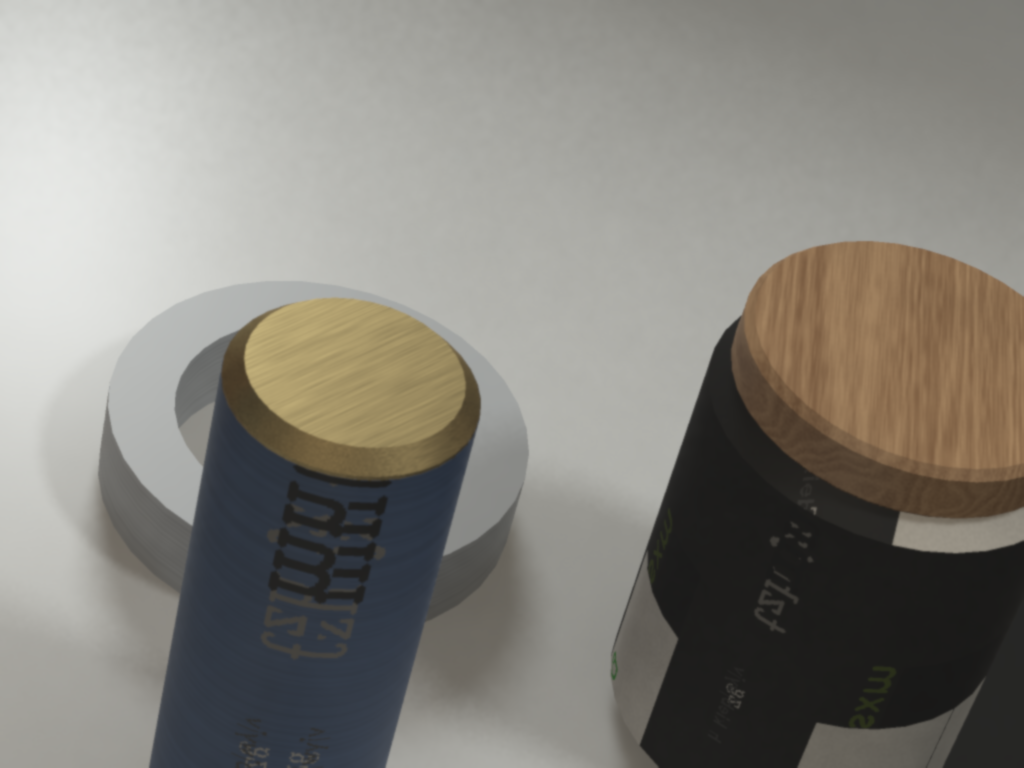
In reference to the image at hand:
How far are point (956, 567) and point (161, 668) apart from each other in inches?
7.65

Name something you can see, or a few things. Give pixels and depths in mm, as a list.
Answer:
- can (315, 538): 523 mm

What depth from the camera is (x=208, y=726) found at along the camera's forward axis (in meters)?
0.57

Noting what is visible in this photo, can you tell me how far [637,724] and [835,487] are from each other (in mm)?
101

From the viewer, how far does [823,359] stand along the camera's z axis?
581mm

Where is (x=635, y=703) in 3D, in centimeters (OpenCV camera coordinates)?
(3.0, 7.8, 64.2)

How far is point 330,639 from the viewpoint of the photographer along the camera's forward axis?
1.779 feet

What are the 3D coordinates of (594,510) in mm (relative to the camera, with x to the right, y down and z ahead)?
(22, 34, 712)

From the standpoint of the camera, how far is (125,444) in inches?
25.94

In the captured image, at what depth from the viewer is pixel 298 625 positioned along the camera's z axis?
1.769ft

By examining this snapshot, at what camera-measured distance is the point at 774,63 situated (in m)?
0.90

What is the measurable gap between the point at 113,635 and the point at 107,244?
0.15 meters

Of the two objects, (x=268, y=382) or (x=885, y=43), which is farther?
(x=885, y=43)

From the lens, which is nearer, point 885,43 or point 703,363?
point 703,363

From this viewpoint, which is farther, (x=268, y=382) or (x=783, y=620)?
(x=783, y=620)

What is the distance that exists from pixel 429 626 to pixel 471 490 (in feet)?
0.12

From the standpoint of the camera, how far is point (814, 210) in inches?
33.04

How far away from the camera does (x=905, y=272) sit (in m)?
0.61
